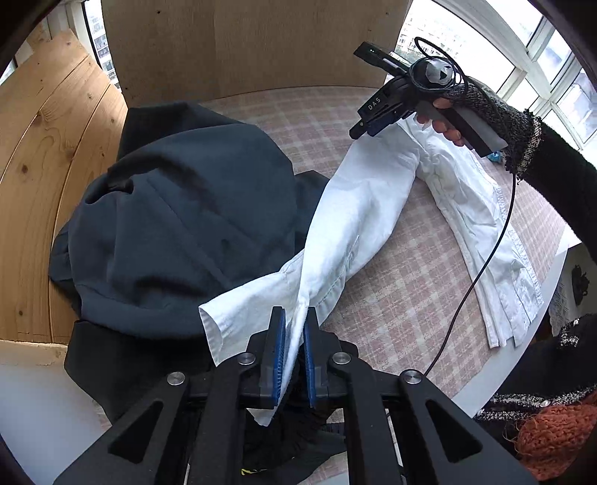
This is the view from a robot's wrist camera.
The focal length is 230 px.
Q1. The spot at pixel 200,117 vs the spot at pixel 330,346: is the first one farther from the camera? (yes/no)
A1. yes

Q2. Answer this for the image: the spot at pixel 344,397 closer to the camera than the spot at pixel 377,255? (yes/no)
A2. yes

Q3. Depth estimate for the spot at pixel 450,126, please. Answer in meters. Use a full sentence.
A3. The distance between the lens and the spot at pixel 450,126 is 0.174 metres.

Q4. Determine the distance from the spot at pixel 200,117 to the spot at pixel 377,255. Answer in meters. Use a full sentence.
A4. distance from the spot at pixel 200,117 to the spot at pixel 377,255 is roughly 0.230 metres

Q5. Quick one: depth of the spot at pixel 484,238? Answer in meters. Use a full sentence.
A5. Relative to the camera, the spot at pixel 484,238 sits at a depth of 0.280 metres.

